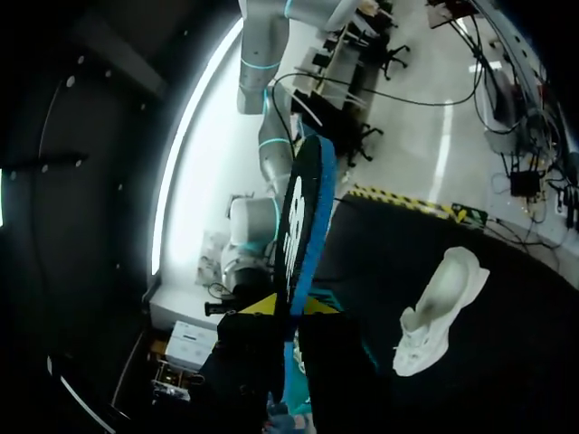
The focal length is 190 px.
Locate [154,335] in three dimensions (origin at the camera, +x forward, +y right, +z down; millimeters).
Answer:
(2571, -2709, 2276)

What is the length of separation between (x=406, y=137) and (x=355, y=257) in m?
1.52

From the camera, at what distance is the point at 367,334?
0.45 meters

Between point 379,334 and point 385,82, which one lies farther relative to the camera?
point 385,82

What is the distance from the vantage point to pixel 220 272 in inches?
128.77

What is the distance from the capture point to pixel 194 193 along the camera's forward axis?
9.334 feet

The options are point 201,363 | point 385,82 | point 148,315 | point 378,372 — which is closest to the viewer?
point 378,372

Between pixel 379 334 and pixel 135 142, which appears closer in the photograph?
pixel 379 334

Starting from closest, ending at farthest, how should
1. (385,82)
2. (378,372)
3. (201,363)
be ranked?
(378,372), (385,82), (201,363)

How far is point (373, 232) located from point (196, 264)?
3360mm

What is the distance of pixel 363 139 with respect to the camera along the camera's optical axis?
2255 millimetres

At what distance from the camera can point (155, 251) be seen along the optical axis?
256.7cm

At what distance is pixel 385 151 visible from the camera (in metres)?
1.75

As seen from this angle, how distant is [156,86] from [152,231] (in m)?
2.18

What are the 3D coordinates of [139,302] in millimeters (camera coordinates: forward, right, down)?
(2530, -2837, 1521)

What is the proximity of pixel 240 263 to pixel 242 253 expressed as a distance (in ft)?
0.11

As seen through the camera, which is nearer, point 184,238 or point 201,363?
point 201,363

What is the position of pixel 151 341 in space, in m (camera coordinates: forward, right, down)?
(2.380, -2.650, 2.286)

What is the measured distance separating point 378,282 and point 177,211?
10.704 ft

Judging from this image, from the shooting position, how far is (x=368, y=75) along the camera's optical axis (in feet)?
7.84

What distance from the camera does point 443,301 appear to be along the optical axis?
22.0 centimetres

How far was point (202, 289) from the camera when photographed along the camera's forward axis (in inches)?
131.19

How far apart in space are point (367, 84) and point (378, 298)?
332.9 cm
